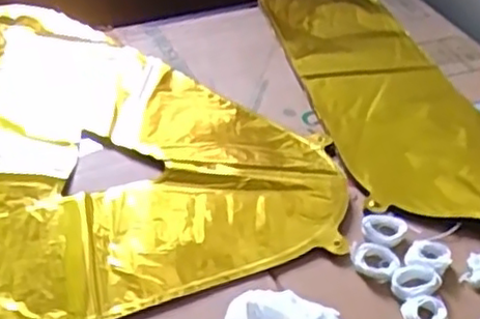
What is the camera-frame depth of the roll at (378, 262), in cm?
45.8
